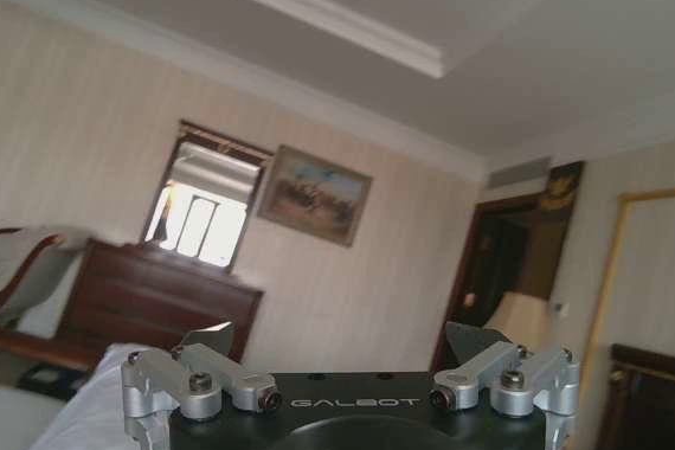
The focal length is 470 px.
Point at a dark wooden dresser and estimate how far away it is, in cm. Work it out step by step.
Position in the image: (139, 295)
Endpoints: (74, 285), (249, 332)
Size in pixels = sqrt((249 - 74)**2 + (332 - 285)**2) = 181 px
Actual size ~ 111.5 cm
Distance = focal length * actual size / size in pixels = 470 * 111.5 / 181 = 289.5 cm
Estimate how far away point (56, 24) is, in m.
3.31
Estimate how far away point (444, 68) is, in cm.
285.6
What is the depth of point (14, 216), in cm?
318.4
